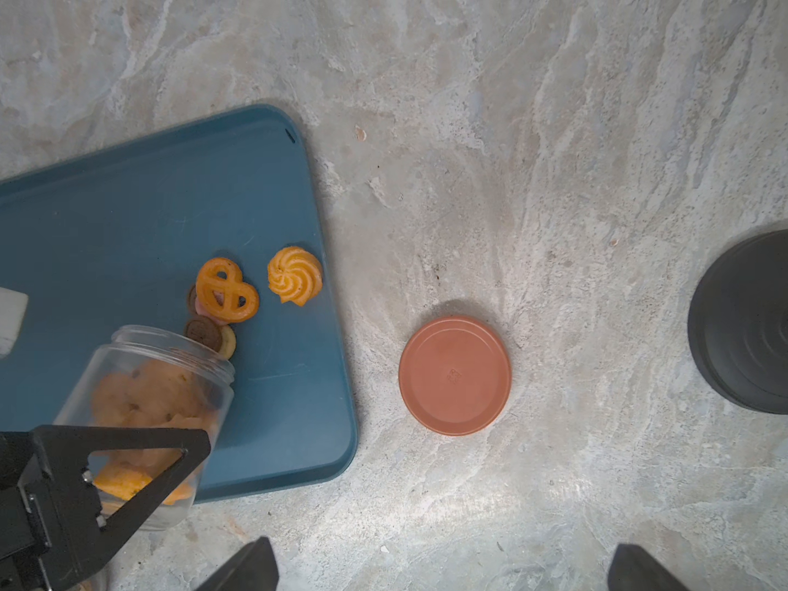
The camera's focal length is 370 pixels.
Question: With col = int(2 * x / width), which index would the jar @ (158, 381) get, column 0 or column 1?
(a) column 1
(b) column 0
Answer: b

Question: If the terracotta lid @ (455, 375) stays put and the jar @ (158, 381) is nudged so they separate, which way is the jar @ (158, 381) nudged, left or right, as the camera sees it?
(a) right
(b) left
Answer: b

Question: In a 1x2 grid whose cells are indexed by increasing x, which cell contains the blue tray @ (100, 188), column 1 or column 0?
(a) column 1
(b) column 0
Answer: b

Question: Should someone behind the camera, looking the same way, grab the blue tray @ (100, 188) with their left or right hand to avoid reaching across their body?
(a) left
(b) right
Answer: a

